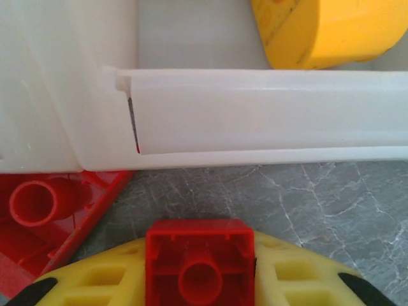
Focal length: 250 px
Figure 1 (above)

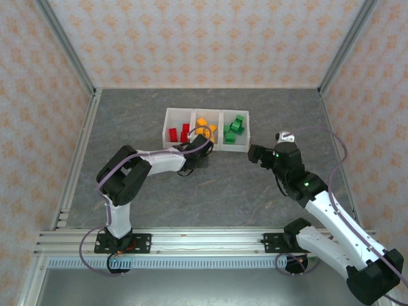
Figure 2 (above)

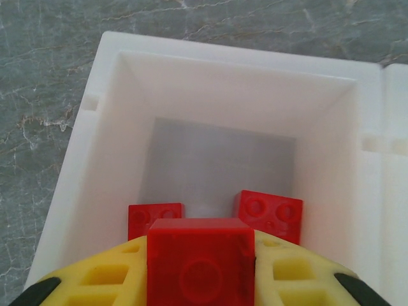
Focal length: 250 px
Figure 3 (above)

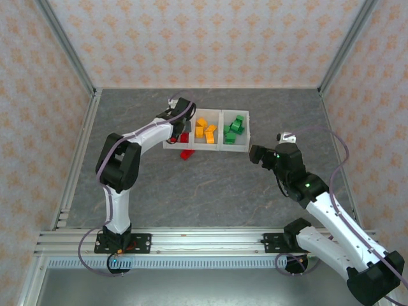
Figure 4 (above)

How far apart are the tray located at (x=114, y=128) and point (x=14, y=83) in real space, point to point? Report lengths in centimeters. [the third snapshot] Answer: Roughly 14.1cm.
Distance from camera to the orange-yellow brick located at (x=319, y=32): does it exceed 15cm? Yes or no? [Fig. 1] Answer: No.
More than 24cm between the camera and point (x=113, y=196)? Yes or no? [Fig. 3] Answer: No.
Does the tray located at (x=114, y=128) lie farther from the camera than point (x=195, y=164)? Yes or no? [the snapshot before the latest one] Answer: No.
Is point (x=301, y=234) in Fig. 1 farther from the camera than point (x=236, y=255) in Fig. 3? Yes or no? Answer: Yes.
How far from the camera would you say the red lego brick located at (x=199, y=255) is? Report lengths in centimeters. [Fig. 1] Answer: Roughly 7.2cm.
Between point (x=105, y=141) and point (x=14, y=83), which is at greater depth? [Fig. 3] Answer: Point (x=14, y=83).
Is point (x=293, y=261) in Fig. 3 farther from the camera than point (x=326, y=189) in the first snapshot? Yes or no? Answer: No.
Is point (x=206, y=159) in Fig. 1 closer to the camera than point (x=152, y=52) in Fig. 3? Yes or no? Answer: Yes.
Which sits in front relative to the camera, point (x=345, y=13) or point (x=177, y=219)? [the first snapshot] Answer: Point (x=345, y=13).
